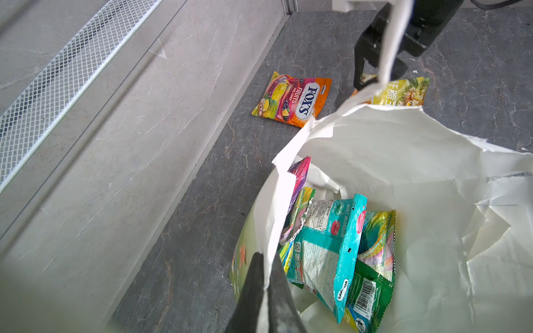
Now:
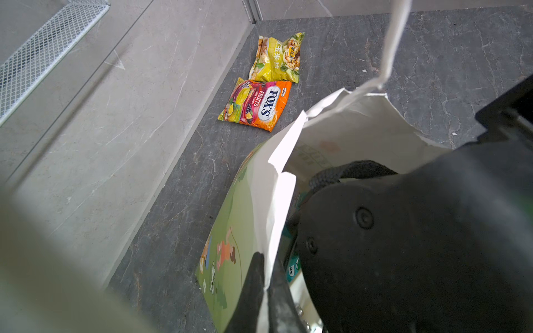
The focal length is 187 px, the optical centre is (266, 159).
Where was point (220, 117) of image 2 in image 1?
[254, 112]
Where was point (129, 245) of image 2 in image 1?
[160, 233]
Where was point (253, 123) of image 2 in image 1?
[290, 120]
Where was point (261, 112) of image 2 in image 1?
[298, 110]
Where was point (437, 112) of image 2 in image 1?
[503, 123]
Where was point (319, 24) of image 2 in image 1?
[362, 18]
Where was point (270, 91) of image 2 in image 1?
[308, 88]
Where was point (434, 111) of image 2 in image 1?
[499, 122]
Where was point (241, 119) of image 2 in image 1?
[276, 116]
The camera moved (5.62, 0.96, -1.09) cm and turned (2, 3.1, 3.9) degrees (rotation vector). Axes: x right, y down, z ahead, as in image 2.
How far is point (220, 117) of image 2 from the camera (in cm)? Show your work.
Same point in image 1: (254, 112)
Lens distortion: small
Corrected for the turn = (254, 112) rotated by (-2, -3.1, -3.9) degrees = (241, 120)
Shift in x = 241 - 220 = 21 px
Pixels from centre = 241 - 266 = -25 px
Depth = (focal length * move right - pixels from centre * move ahead) / shift = (187 * 5.62 - (-25) * (-1.09)) / 21 = (1050.94 - 27.25) / 21 = 1023.69 / 21 = 48.7 cm
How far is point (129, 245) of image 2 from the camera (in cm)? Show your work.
Same point in image 1: (160, 233)
Lens distortion: small
Corrected for the turn = (160, 233) rotated by (-2, -3.1, -3.9) degrees = (150, 251)
Shift in x = 150 - 129 = 21 px
Pixels from centre = 150 - 266 = -116 px
Depth = (focal length * move right - pixels from centre * move ahead) / shift = (187 * 5.62 - (-116) * (-1.09)) / 21 = (1050.94 - 126.44) / 21 = 924.5 / 21 = 44.0 cm
